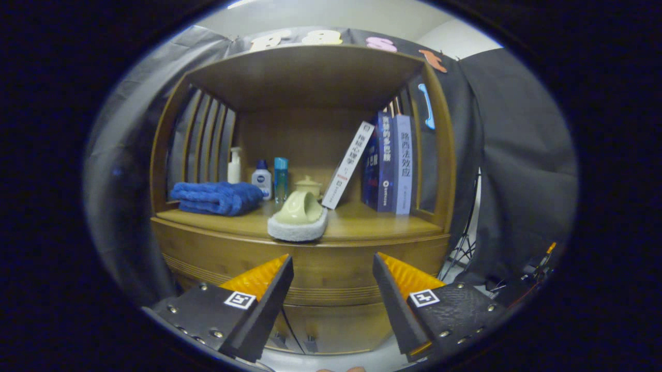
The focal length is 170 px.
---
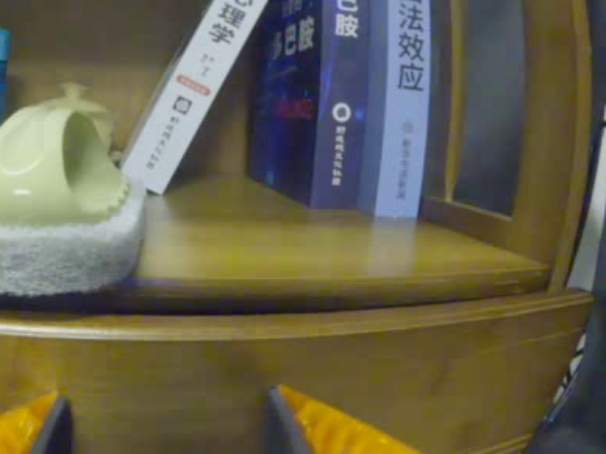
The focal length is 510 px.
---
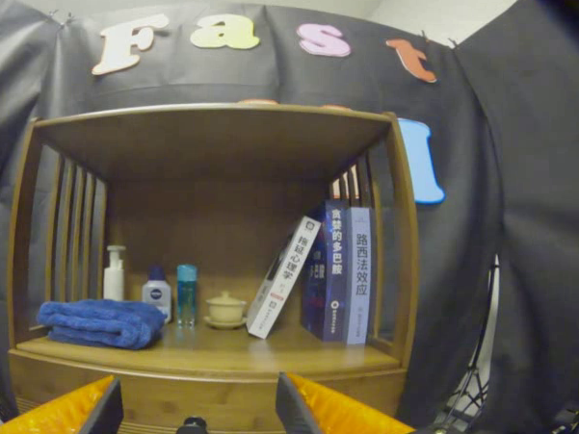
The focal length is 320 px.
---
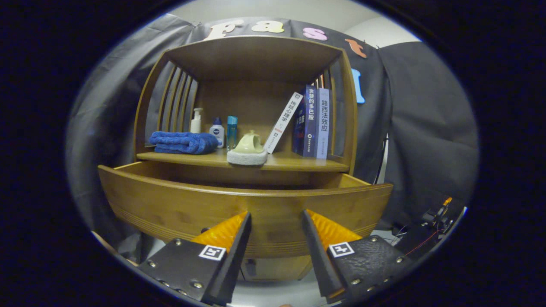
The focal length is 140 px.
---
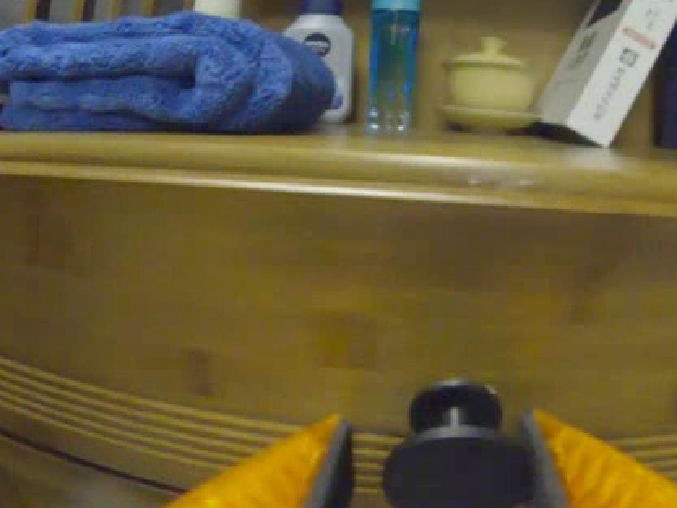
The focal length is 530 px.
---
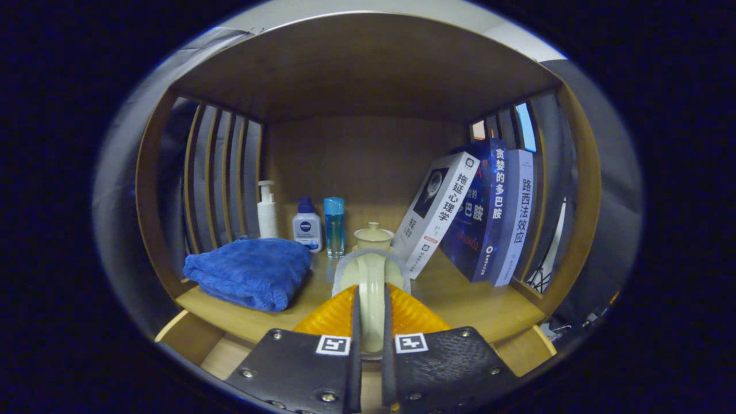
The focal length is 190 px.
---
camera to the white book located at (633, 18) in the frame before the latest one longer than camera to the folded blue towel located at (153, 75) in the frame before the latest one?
Yep
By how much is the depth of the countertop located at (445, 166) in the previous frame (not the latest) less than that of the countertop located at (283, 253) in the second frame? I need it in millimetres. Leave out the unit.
67
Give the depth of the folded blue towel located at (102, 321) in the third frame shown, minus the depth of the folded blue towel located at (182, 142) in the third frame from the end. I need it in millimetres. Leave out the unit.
51
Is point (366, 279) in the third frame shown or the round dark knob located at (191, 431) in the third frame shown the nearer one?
round dark knob located at (191, 431) in the third frame shown
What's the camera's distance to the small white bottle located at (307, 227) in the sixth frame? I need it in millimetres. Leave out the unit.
385
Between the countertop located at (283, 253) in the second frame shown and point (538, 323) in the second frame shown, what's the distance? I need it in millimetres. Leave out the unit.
113
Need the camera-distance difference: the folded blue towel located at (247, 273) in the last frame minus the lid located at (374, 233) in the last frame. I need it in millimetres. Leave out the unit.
-174
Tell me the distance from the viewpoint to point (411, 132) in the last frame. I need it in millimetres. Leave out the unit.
415
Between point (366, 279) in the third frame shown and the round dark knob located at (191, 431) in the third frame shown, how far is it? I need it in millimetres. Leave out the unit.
368
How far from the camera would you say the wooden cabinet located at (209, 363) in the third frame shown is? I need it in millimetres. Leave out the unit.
349
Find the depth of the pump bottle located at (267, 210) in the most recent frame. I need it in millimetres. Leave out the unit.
369
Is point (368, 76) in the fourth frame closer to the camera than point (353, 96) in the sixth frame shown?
Nope
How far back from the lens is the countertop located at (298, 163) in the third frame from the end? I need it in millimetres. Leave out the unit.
291
